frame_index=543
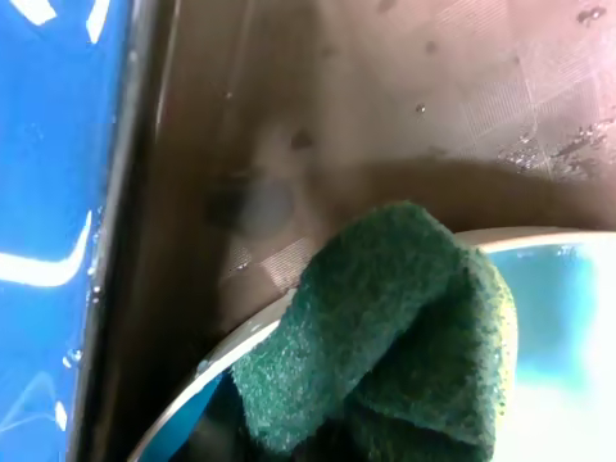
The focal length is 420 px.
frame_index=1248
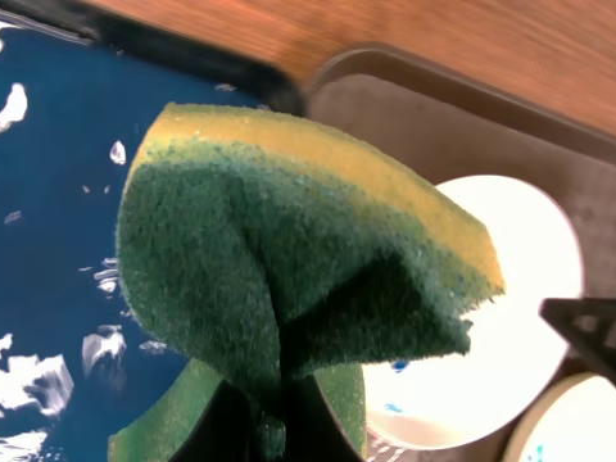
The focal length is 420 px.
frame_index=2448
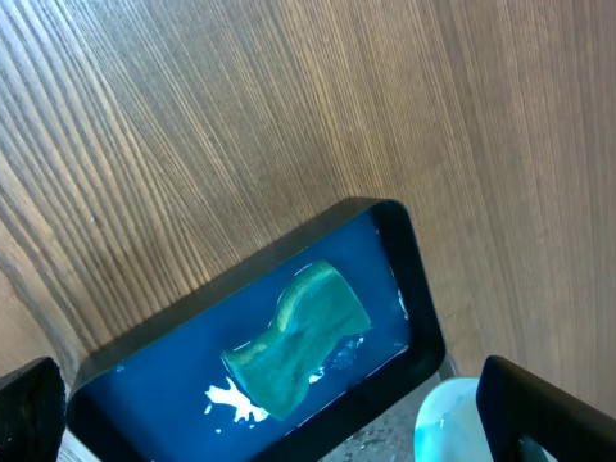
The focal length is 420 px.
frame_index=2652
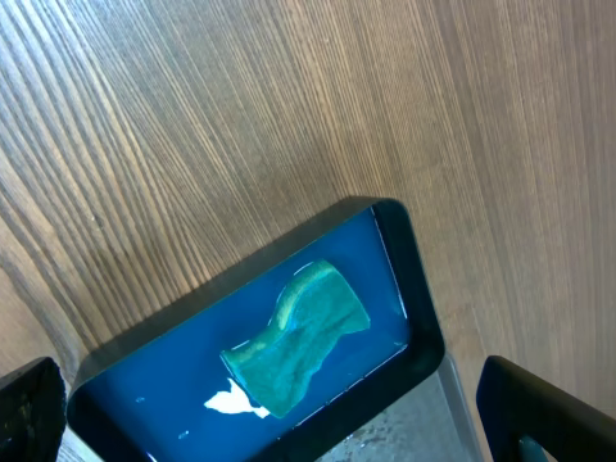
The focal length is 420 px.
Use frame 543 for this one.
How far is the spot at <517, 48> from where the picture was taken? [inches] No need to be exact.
3 inches

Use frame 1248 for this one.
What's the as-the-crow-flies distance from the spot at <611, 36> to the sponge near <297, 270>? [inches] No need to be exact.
13 inches

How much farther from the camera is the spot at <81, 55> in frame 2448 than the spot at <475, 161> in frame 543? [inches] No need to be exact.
6 inches

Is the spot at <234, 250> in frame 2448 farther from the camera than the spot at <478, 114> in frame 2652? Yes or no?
No

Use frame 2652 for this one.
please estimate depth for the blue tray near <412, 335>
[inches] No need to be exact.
16 inches

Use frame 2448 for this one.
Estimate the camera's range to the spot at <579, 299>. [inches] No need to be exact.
21 inches

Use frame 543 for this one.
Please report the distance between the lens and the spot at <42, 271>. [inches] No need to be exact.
3 inches

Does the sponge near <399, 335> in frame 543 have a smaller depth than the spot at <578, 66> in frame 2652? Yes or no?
Yes

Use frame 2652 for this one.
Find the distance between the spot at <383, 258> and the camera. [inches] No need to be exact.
14 inches

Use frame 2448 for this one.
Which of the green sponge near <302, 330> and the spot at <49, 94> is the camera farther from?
The green sponge near <302, 330>

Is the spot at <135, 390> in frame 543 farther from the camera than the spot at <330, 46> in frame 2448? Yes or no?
No

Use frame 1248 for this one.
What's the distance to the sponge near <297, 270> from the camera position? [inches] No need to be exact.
3 inches

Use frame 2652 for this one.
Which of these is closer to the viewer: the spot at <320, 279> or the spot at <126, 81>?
The spot at <126, 81>

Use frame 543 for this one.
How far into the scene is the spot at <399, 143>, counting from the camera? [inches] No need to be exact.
3 inches

